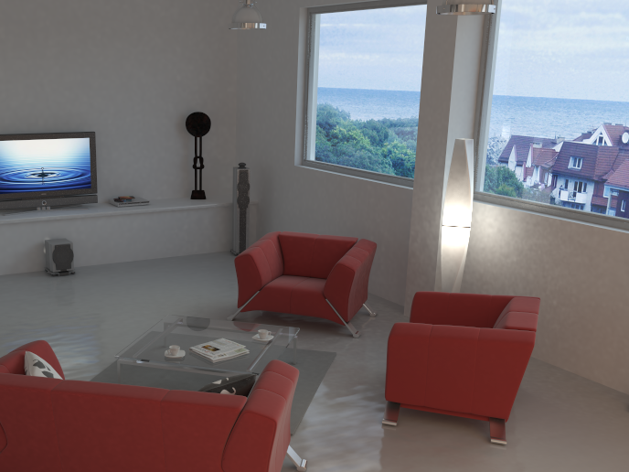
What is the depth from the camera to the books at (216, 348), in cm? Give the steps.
Opposite edges: (190, 348), (248, 352)
Actual span parallel to the image plane: about 44.1 cm
Span in pixels = sqrt((248 - 190)^2 + (352 - 348)^2) = 58 px
Focal length: about 810 px
Distance = focal length * actual span / span in pixels = 810 * 44.1 / 58 = 615.9 cm
